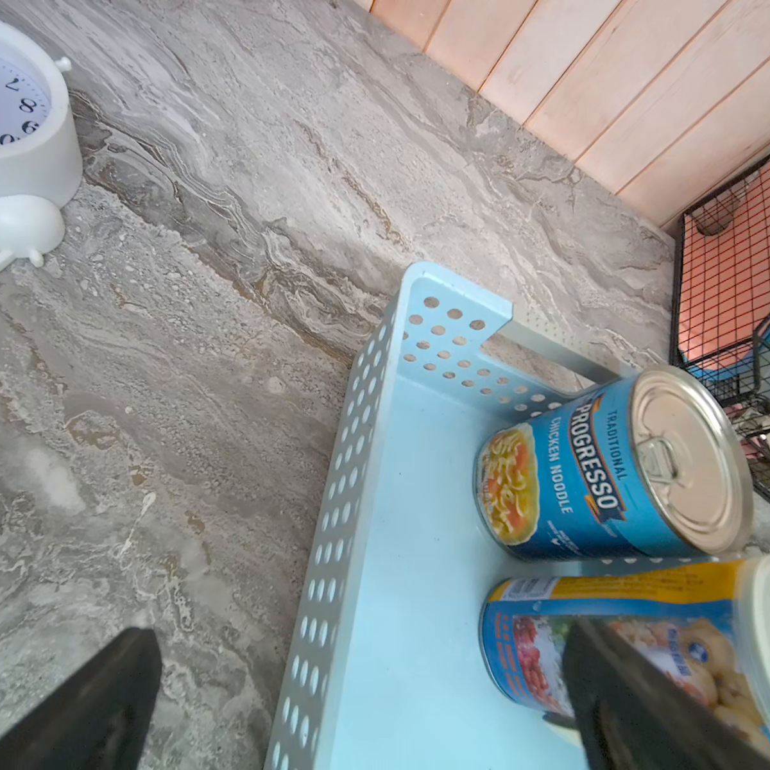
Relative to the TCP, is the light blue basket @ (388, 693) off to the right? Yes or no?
yes
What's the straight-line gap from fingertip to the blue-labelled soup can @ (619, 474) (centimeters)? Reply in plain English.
The distance from the fingertips to the blue-labelled soup can @ (619, 474) is 14.8 centimeters.
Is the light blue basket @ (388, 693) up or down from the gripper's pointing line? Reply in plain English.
For pointing at the light blue basket @ (388, 693), the required vertical shift in the gripper's own frame is down.
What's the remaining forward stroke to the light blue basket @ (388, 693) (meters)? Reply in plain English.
Projected onto the approach axis, the distance from the fingertips to the light blue basket @ (388, 693) comes to 0.066 meters.
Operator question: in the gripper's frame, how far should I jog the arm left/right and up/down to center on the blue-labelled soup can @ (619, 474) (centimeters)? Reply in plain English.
In the gripper's frame, pointing the fingers straight at the blue-labelled soup can @ (619, 474) calls for a shift of 11.3 centimeters right and 2.8 centimeters down.
